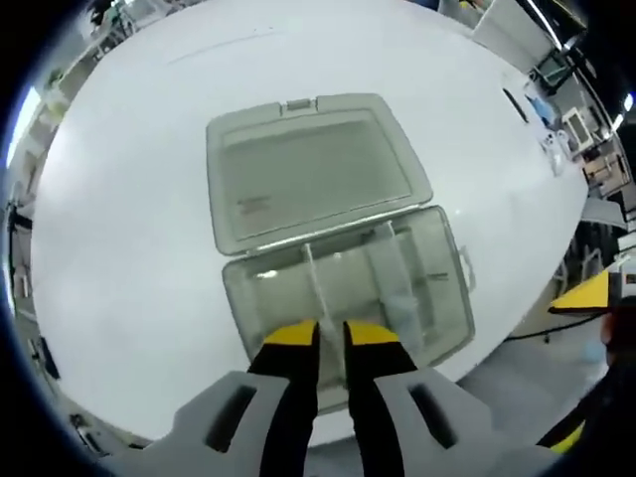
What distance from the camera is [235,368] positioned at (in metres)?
0.14

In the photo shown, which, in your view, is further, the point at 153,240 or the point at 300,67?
the point at 300,67

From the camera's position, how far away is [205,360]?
0.449 feet

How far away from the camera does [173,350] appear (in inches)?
5.22

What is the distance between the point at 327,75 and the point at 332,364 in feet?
1.06

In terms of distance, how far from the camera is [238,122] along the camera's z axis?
15.0cm

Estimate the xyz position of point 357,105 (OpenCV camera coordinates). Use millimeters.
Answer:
(28, -118, 172)

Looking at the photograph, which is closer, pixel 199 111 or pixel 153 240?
pixel 153 240

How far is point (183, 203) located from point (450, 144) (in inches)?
12.29

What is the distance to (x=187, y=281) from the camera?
150mm

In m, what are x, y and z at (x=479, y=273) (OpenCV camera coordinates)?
(0.173, 0.048, 0.191)

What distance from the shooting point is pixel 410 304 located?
122 mm

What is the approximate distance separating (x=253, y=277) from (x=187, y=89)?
0.27 metres

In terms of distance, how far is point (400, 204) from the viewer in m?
0.15

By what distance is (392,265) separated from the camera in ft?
0.45

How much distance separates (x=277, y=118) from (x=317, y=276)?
138 millimetres

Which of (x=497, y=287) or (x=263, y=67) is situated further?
(x=263, y=67)

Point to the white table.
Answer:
[129,199]
